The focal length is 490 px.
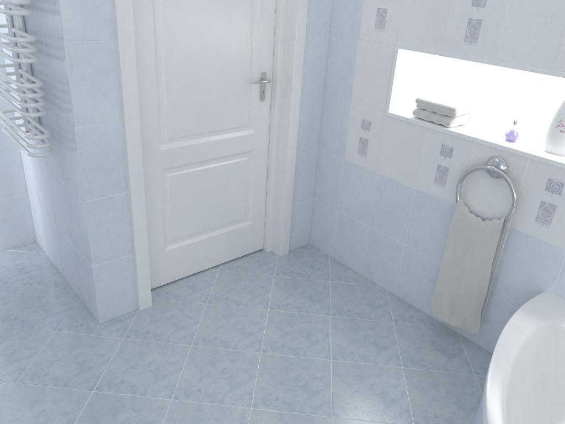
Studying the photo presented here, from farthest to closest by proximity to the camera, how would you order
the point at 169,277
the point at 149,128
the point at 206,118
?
the point at 169,277, the point at 206,118, the point at 149,128

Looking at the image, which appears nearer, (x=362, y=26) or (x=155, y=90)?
(x=155, y=90)

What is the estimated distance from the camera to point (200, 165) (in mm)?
2623

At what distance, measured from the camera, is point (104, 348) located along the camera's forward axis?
2.28 metres

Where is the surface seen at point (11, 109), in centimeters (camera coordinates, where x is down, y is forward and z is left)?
(-52, 246, 136)

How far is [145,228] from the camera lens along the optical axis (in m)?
2.38

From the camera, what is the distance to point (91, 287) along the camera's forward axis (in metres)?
2.39

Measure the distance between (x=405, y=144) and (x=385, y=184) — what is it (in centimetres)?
26

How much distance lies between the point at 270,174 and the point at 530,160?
142cm

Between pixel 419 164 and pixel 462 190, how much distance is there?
10.2 inches

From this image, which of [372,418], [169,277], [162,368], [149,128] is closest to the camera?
[372,418]

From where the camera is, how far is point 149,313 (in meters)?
2.52

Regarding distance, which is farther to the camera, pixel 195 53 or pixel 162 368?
pixel 195 53

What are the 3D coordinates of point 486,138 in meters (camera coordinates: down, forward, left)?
(-0.33, 2.20, -0.92)

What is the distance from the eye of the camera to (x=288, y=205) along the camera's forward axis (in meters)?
3.00

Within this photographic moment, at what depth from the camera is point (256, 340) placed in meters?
2.39

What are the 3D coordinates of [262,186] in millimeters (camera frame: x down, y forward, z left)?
(-156, 2970, 122)

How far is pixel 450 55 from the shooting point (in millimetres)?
2202

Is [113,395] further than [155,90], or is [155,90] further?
[155,90]

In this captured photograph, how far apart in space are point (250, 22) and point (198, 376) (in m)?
1.74

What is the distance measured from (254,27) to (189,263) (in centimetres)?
134

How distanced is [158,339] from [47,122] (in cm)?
114

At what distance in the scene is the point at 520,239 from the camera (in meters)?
2.17
